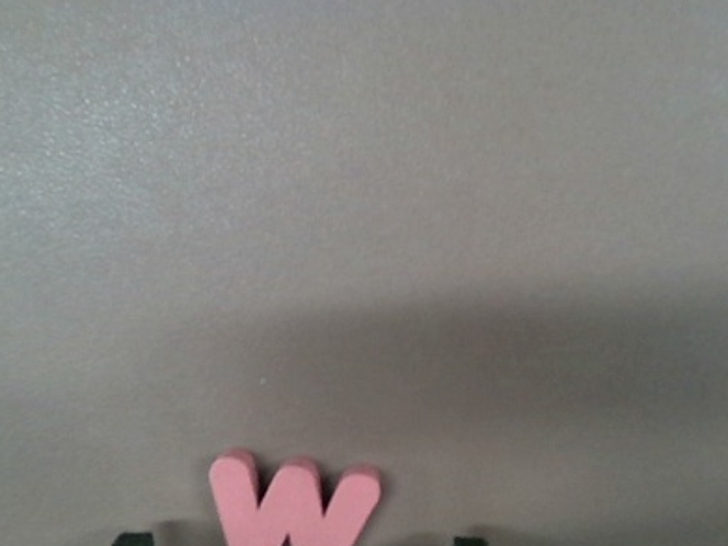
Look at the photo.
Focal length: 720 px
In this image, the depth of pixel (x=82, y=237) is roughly 15.7 centimeters.
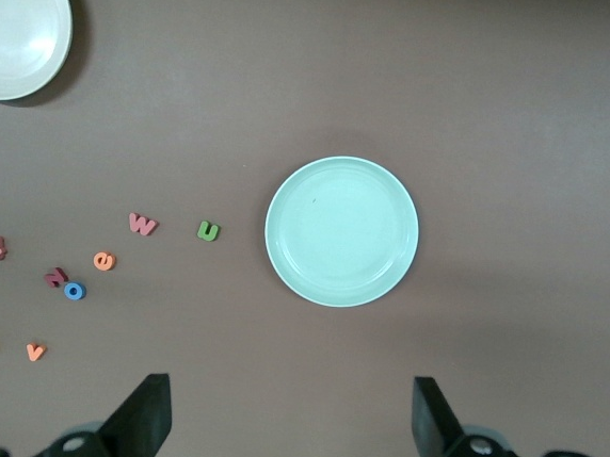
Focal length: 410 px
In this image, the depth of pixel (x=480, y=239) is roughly 55.0 centimeters.
